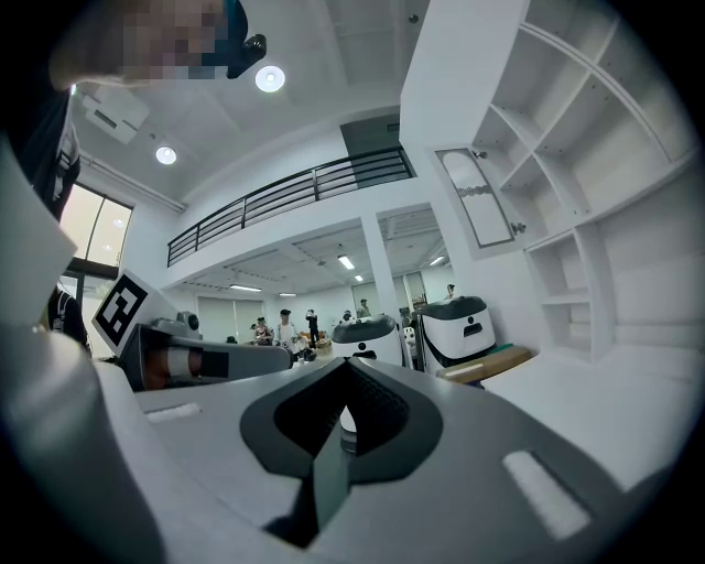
| the surface at (288, 171) depth (from camera) | 8.6 feet |
| estimated 3D distance, the surface at (262, 266) to the surface at (278, 193) | 5.4 feet |
| the surface at (278, 193) vs the surface at (239, 328) farther | the surface at (239, 328) |
| the surface at (332, 306) vs the surface at (365, 218) depth delta | 10.0 feet |
| the surface at (262, 266) distance from viewpoint | 11.3 feet |
